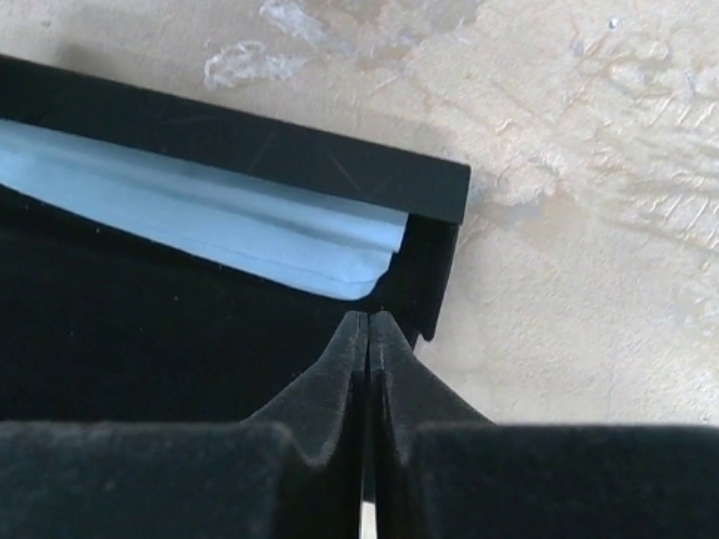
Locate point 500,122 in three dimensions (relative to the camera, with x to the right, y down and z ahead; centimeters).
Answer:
(4.6, -4.8, 18.8)

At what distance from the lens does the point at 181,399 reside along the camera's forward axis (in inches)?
6.94

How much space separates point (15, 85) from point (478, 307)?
0.152 meters

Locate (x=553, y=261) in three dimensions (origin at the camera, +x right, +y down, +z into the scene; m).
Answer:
(0.065, -0.003, 0.194)

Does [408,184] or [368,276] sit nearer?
[408,184]

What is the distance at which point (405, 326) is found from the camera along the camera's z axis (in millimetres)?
187

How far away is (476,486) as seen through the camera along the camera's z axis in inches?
1.27

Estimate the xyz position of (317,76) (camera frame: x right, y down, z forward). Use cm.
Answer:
(-1.3, -6.2, 18.6)

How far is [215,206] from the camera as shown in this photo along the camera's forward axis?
18.1 cm

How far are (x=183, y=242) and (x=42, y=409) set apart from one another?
6.3 centimetres

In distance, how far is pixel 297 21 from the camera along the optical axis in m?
0.184

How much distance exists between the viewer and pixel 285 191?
16.9 centimetres

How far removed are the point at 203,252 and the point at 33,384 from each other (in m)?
0.063

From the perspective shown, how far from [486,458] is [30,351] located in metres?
0.179

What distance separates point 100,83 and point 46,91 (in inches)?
0.55

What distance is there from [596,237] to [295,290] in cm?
10.2

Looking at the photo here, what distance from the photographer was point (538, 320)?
0.197m

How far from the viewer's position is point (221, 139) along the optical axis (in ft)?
0.521

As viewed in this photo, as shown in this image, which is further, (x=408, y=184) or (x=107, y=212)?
(x=107, y=212)

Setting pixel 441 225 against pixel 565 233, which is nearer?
pixel 441 225

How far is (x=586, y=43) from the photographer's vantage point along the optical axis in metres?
0.186
